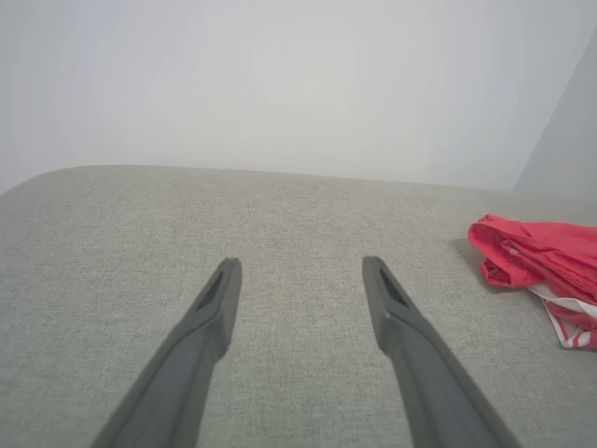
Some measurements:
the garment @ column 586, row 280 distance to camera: 9.7 inches
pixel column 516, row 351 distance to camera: 9.0 inches
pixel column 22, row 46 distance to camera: 20.2 inches
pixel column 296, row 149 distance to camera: 26.0 inches
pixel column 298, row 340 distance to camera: 8.7 inches
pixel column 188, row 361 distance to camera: 2.7 inches
